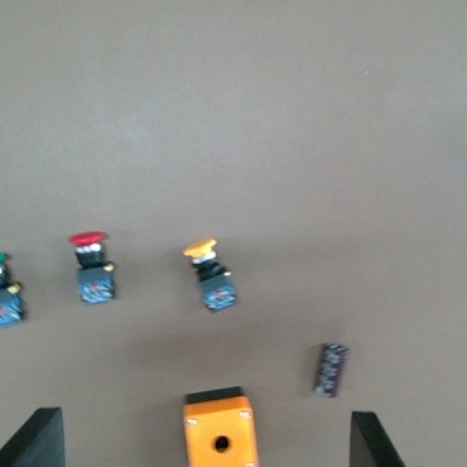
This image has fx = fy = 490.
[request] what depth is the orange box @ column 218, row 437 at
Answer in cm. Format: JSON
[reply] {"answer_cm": 56.3}
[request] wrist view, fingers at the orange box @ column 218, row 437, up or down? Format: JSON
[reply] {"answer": "down"}
